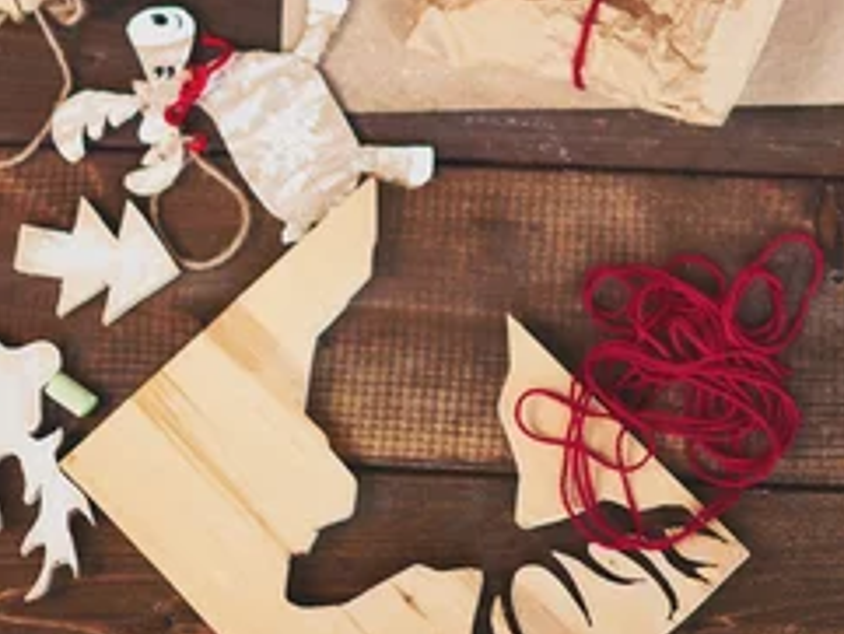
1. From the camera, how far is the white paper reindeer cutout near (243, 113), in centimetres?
138.2
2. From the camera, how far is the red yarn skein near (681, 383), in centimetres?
135.6
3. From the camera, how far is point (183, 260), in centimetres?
137.2
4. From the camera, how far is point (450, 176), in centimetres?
138.4
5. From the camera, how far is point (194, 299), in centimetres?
136.8
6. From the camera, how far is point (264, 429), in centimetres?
133.9
